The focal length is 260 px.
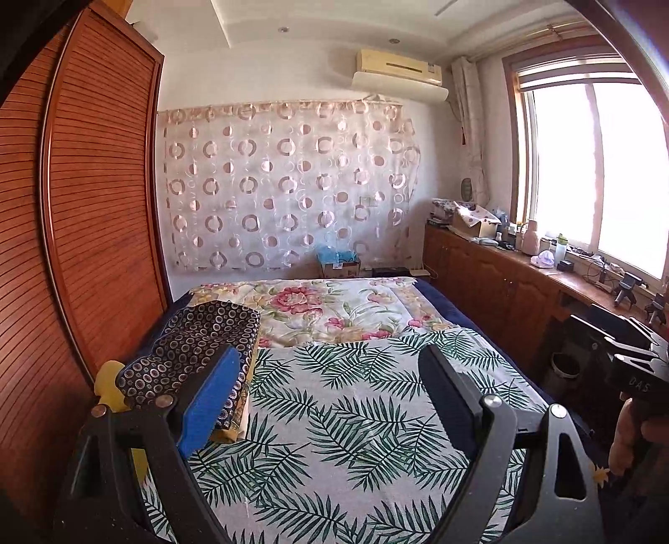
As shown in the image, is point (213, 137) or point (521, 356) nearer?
point (521, 356)

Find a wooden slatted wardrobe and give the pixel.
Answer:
(92,218)

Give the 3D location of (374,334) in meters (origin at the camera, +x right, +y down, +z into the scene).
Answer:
(0.191, 0.219, 1.030)

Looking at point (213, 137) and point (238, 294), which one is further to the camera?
point (213, 137)

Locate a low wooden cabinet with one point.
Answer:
[502,276]

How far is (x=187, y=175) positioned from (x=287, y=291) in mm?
1348

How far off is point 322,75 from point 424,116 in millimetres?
982

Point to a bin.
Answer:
(565, 368)

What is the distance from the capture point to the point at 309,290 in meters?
1.44

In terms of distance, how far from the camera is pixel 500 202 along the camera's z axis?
1703mm

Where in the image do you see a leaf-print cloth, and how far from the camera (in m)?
(347,419), 0.355 m

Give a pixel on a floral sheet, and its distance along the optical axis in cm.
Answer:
[335,310], 123.6 cm

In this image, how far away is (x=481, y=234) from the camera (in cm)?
161.8

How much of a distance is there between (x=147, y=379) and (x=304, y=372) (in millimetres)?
279

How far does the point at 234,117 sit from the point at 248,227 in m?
0.94

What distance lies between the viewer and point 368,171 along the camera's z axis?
6.582 feet

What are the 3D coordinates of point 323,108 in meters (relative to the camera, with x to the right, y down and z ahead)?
(-0.035, -1.402, 1.768)

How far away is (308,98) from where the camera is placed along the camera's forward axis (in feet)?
5.67

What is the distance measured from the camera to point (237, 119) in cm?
168.7

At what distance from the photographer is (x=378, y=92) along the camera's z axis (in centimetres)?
175.8

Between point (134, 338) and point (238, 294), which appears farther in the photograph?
point (238, 294)

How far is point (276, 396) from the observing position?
394mm
